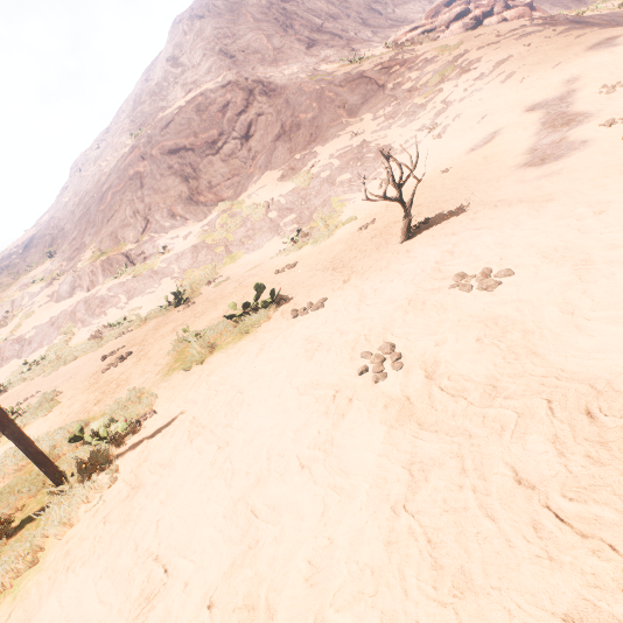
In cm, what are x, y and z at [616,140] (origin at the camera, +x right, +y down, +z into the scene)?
(621, -345, 758)

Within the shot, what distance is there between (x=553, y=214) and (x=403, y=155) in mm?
11211

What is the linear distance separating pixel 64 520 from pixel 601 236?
6.80 metres

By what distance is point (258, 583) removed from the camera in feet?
7.53

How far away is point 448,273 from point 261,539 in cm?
435

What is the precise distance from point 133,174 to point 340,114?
14381mm

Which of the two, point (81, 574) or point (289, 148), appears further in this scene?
point (289, 148)

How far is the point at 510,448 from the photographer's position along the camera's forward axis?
2.34 meters

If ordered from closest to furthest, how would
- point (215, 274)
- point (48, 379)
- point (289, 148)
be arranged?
point (48, 379) → point (215, 274) → point (289, 148)

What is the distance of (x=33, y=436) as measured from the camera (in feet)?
23.0

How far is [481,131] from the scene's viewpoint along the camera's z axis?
42.4ft

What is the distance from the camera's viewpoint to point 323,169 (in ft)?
58.5

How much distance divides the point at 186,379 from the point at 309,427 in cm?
363

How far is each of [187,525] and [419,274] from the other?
4.70 metres

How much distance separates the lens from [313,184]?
1760 centimetres

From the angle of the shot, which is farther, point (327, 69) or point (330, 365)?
point (327, 69)

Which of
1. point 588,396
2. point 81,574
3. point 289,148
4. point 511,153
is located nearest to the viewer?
point 588,396

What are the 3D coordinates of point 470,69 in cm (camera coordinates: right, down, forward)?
(711, -1071, 1701)

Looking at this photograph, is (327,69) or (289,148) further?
(327,69)

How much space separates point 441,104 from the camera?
1666 centimetres

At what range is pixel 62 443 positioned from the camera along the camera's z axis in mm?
6306

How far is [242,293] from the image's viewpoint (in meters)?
11.2

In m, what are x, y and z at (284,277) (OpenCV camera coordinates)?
(-0.76, -0.94, 10.63)
